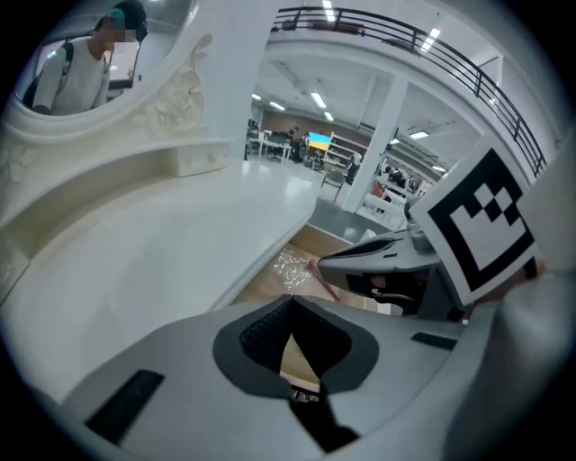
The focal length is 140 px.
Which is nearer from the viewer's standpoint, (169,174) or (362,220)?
(169,174)

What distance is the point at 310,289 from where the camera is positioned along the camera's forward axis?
0.292 metres

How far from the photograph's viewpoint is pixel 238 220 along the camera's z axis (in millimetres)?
203

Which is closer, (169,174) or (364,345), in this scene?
(364,345)

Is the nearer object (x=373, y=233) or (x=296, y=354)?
(x=296, y=354)

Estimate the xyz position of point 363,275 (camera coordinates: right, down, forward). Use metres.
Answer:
(0.060, 0.039, 0.101)

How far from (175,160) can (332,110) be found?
206.56 inches

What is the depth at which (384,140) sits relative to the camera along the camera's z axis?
1.568m

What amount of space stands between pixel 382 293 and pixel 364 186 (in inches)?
94.75

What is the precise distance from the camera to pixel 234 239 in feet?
0.554

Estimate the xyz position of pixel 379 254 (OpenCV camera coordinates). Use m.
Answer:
(0.078, 0.023, 0.106)

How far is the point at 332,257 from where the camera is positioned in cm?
16.1

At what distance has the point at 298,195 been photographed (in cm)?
33.7

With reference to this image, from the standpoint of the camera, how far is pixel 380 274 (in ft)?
0.293

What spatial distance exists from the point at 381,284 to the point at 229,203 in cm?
25.0

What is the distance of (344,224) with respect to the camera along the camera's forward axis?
202.5 cm

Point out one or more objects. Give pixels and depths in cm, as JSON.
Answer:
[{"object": "pouch", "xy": [292, 266], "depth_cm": 33.6}]

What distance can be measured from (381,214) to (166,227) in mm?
3509
